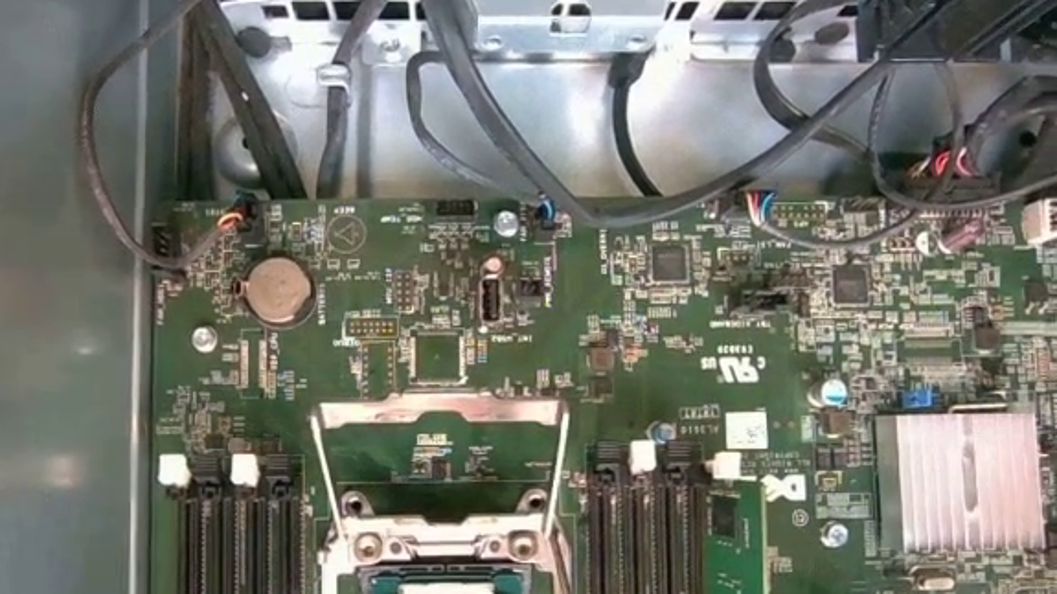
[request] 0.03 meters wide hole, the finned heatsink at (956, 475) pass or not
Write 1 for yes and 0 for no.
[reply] 0
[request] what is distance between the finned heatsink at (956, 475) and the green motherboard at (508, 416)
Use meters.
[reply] The distance is about 0.136 meters.
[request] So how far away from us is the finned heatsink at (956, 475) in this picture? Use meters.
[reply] Roughly 0.216 meters.
